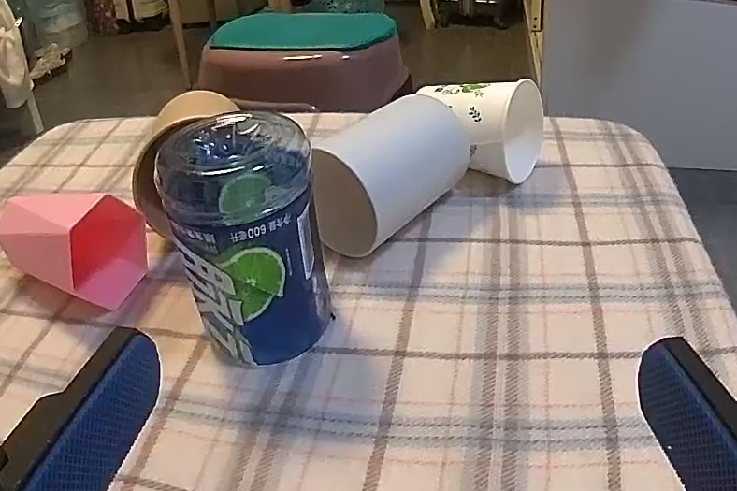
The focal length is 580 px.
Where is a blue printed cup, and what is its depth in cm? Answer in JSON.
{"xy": [245, 238], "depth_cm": 23.2}
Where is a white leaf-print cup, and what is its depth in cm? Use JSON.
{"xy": [490, 124], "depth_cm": 37.2}
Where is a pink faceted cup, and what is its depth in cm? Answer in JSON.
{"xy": [75, 238], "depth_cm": 27.6}
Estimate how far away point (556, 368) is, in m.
0.26
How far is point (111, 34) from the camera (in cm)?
275.2
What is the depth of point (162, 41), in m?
2.55
